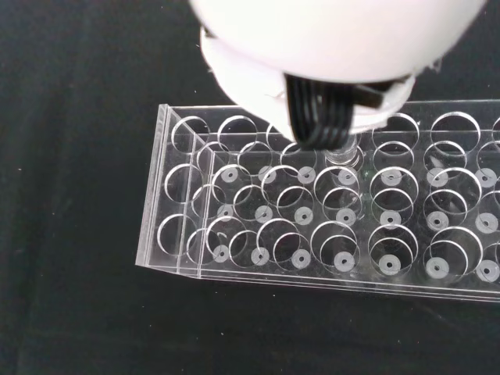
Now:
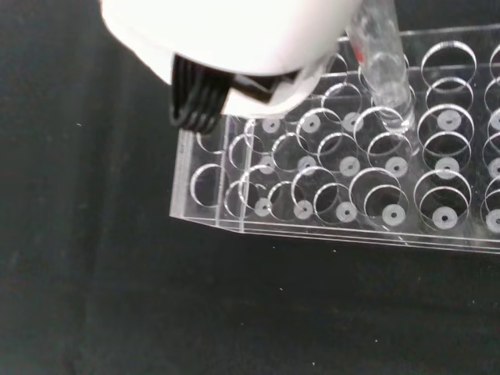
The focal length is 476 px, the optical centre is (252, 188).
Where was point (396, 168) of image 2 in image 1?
[345, 218]
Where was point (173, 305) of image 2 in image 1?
[128, 354]
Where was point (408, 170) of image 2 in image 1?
[356, 221]
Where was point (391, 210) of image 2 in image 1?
[342, 257]
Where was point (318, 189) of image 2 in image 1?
[277, 238]
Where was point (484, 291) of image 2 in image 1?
[427, 334]
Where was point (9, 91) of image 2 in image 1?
out of view
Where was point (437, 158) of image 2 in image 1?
[382, 210]
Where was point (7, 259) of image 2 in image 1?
out of view
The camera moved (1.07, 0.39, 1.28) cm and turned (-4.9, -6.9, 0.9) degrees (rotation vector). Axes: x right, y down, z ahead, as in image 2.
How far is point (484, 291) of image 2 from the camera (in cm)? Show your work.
Same point in image 1: (427, 334)
Lens distortion: small
With the camera's turn undone = (427, 334) rotated by (4.9, 6.9, -0.9) degrees = (493, 294)
Disparity in x = 493 - 484 = 9 px, too small to triangulate
Depth ≈ 22.6 cm
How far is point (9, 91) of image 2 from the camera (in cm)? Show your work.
Same point in image 1: out of view, so can't triangulate
Depth ≈ 36.0 cm
